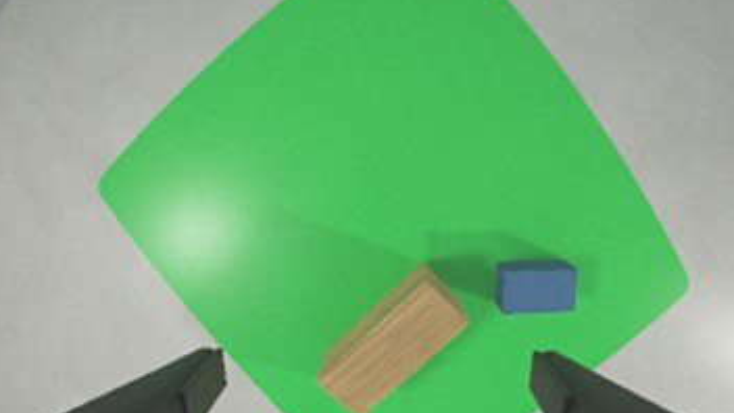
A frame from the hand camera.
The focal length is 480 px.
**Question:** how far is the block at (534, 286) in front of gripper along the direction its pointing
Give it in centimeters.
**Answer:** Approximately 22.6 cm

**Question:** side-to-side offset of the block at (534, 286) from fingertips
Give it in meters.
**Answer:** 0.117 m to the right

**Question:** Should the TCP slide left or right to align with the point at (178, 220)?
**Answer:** Left

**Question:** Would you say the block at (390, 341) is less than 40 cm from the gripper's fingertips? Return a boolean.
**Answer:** True

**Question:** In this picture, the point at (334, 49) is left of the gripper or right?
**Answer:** Left

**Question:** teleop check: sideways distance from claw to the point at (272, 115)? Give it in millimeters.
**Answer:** 91 mm to the left

